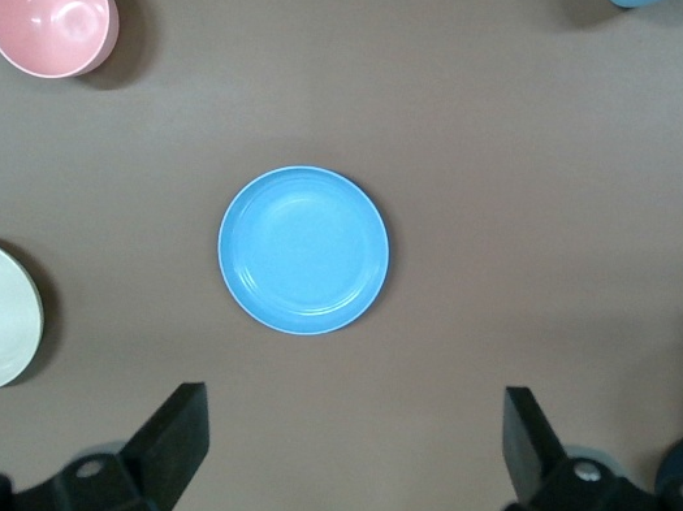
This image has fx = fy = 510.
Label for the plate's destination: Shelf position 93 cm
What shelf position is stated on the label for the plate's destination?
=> The label states a shelf position of 93 cm.
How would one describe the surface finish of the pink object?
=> Smooth and glossy
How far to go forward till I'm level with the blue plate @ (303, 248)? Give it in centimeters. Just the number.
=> 43.6
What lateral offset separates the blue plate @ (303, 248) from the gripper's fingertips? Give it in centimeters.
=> left 9.2
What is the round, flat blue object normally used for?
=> It is normally used for serving or holding food.
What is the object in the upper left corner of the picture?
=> A pink bowl
